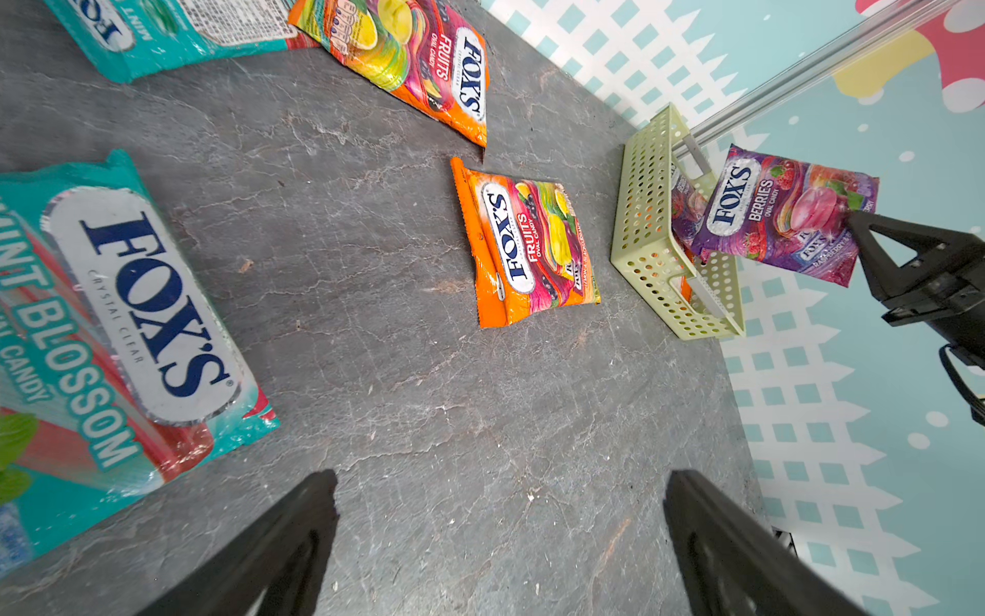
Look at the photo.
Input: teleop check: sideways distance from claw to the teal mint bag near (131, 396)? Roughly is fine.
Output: left 14 cm
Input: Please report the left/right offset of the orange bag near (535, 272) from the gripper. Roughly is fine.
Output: right 4 cm
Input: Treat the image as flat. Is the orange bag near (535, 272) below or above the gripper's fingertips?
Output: above
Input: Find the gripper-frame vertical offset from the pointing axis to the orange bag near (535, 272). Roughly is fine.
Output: down 3 cm
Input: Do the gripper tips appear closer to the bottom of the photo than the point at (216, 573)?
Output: no
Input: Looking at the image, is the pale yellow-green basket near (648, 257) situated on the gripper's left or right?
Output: right
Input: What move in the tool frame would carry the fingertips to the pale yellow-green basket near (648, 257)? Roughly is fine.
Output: right 18 cm, down 6 cm and forward 32 cm
